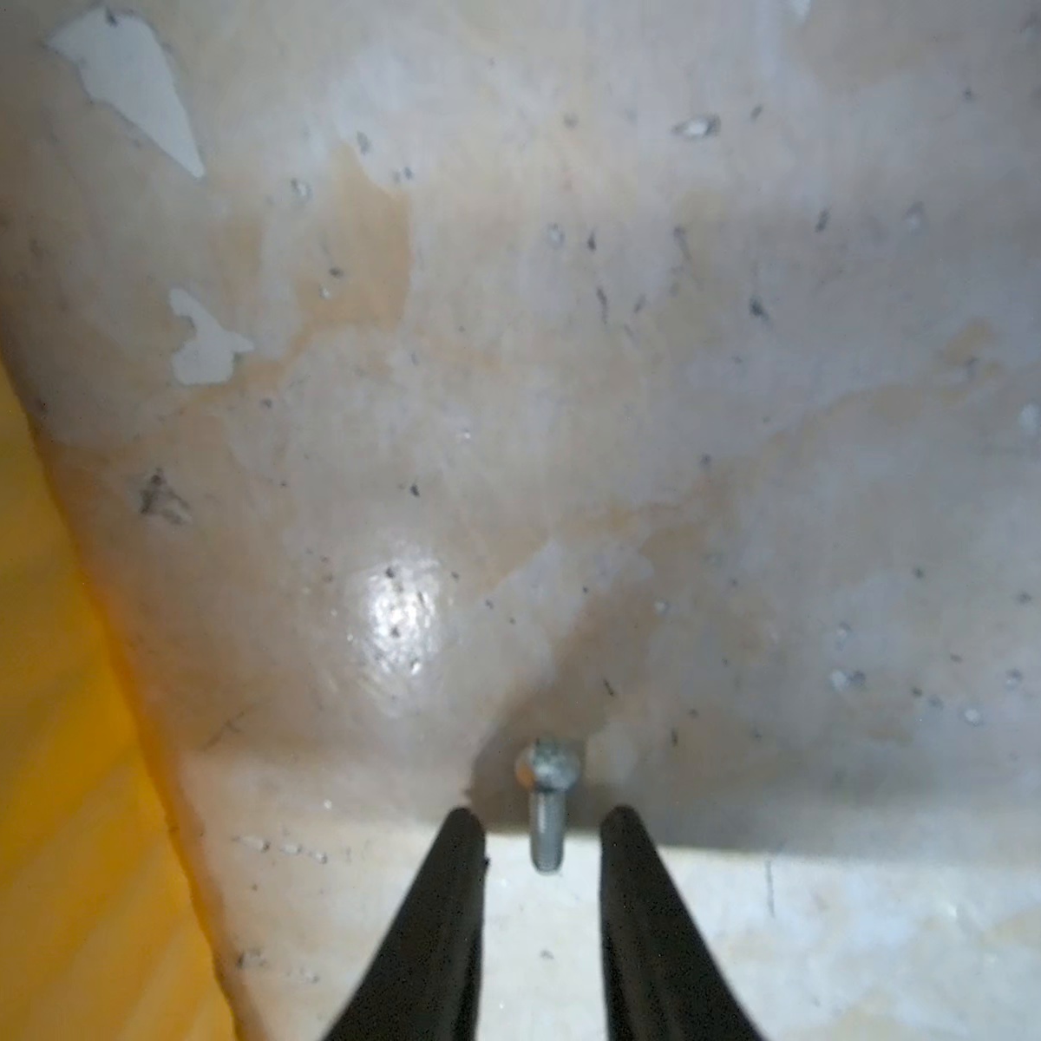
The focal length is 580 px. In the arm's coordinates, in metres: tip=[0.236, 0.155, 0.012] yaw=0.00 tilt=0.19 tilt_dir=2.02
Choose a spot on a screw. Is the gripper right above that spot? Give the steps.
Screw: pixel (547, 764)
Going straight down, the gripper lands at: (513, 830)
Gap right in the image ≈ 0.005 m
Gap up in the image ≈ 0.015 m
Image right, in the arm's axes = (cos(yaw), sin(yaw)) = (cos(0.00), sin(0.00)) = (1.000, 0.000)
Image up, in the arm's axes = (-sin(yaw), cos(yaw)) = (0.000, 1.000)
Move = gap right * image right + gap up * image up = 0.005 * (1.000, 0.000) + 0.015 * (0.000, 1.000) = (0.005, 0.015) m
Goal = tip + move = (0.236, 0.155) + (0.005, 0.015) = (0.241, 0.170) m
Length of the move = sqrt(0.005^2 + 0.015^2) = 0.016 m
Lined up (within 0.02 m)? 0.016 < 0.02, so yes
